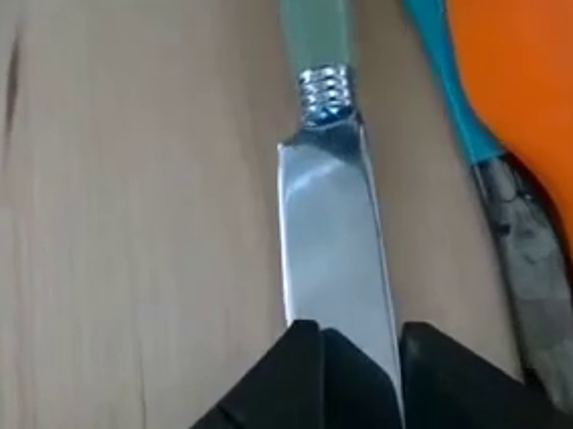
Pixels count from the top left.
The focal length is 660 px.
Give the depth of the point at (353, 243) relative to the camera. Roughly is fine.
About 89 mm.
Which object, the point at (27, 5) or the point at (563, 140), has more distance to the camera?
The point at (27, 5).
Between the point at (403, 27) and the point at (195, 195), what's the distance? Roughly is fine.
About 44 mm.
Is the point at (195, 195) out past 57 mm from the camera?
Yep.
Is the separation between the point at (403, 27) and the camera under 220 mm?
Yep.
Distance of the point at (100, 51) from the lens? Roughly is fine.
About 109 mm.
